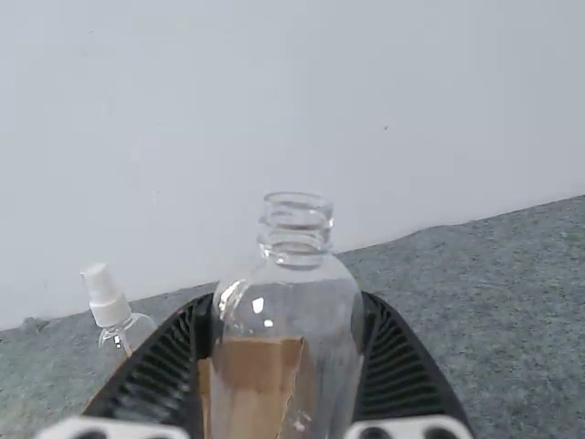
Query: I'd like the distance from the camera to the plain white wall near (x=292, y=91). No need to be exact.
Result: 0.41 m
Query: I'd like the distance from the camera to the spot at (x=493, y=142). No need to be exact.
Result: 0.44 m
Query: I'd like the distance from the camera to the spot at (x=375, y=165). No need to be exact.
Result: 0.45 m
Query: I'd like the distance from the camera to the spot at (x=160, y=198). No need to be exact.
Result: 0.46 m
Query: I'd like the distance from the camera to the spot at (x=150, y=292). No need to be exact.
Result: 0.53 m
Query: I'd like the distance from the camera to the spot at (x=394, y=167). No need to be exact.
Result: 0.45 m
